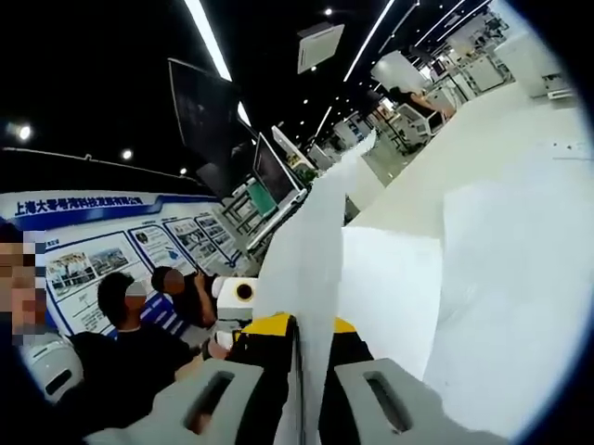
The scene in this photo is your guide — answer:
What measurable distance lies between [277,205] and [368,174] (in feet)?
4.265

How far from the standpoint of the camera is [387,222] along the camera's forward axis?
35.7cm

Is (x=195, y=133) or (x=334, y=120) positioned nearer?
(x=195, y=133)

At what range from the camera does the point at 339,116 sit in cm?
462.0

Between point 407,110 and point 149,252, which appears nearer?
point 149,252

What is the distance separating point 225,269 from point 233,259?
57.5cm

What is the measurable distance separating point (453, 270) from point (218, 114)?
773 millimetres

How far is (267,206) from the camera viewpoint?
4.880 feet

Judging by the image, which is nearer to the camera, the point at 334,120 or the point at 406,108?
the point at 406,108

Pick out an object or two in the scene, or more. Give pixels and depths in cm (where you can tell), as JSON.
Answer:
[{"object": "white worktop", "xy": [484, 139]}, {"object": "blue-headed wall poster", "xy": [88, 236]}, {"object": "dark monitor", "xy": [199, 111], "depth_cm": 61.3}]

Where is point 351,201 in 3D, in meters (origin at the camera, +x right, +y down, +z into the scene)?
(0.547, -0.242, 1.943)

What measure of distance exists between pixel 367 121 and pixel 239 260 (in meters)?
4.435

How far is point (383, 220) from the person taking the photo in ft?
1.236

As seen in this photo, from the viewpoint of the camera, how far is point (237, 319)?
238 millimetres

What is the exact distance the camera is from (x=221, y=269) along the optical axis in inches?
114.88

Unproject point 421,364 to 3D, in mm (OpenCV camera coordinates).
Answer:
(97, 109, 100)

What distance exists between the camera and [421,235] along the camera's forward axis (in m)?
0.237

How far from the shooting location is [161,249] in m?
1.942
